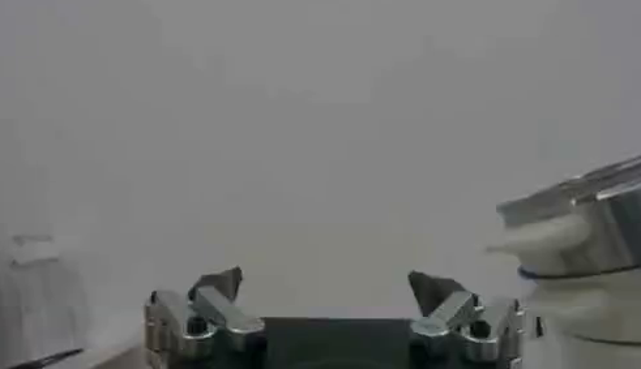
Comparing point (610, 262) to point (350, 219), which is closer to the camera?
point (610, 262)

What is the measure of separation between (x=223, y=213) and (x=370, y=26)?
393 millimetres

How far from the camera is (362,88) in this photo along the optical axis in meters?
0.709

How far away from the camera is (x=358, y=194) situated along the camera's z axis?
0.700 metres

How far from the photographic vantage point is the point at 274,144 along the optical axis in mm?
698

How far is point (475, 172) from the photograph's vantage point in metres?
0.719

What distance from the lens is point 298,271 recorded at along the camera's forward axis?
69.4cm

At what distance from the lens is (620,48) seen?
0.717 metres

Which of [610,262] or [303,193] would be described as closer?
[610,262]

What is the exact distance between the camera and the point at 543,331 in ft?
2.295

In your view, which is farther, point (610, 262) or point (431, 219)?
point (431, 219)

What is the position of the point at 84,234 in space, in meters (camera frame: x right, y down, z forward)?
(-0.393, 0.083, 0.701)

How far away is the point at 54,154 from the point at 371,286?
0.573 meters

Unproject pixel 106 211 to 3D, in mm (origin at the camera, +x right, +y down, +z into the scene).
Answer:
(-355, 45, 700)

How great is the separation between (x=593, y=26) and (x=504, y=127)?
0.221 m

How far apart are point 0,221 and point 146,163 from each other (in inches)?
10.93

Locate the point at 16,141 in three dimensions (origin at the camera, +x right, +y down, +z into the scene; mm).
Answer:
(-523, -74, 714)

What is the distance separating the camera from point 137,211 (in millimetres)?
697

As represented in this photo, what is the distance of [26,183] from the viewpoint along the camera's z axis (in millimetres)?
711

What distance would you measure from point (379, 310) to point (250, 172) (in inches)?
11.90

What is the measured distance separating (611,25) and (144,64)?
0.780 meters
